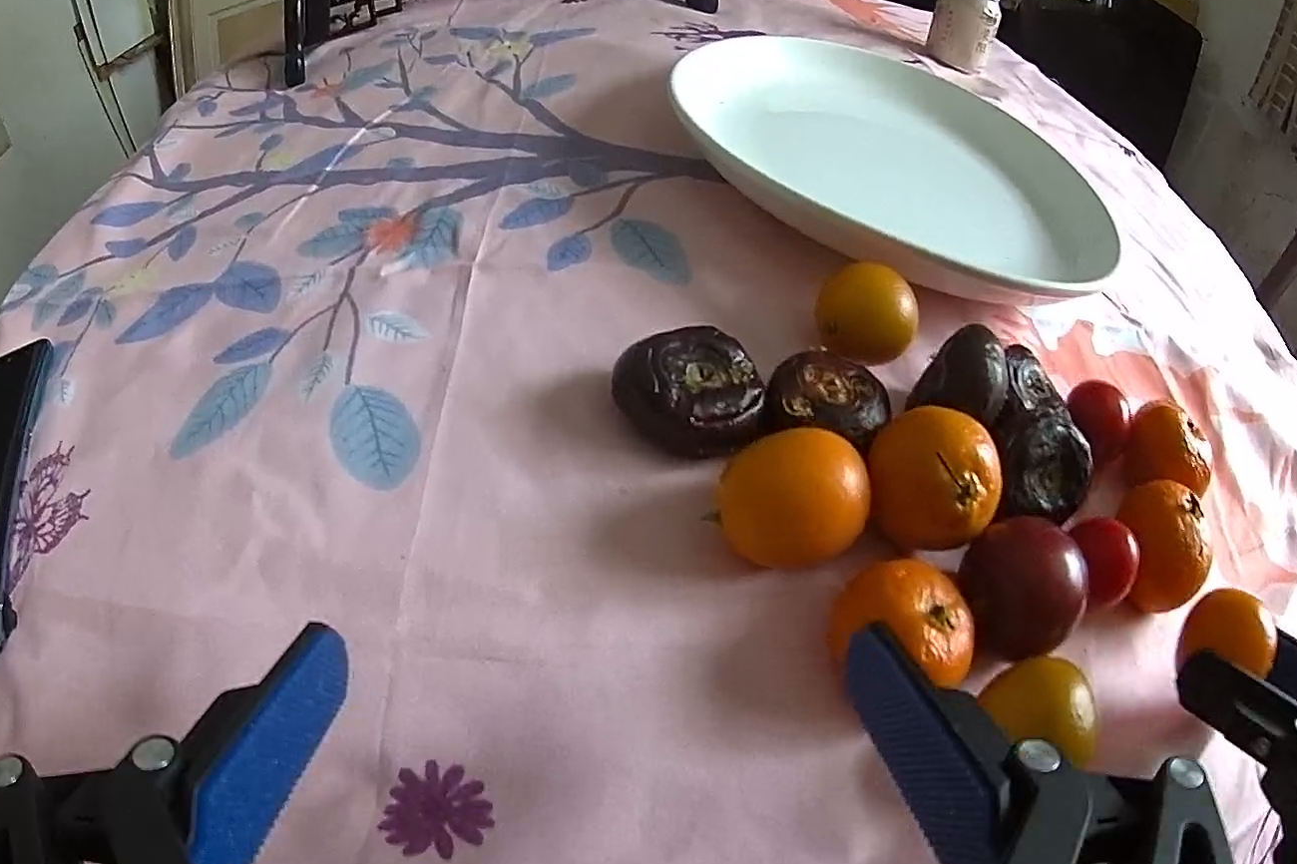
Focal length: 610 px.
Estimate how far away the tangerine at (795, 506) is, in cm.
15.2
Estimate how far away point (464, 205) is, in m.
0.255
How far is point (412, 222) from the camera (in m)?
0.249
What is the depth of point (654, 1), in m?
0.460
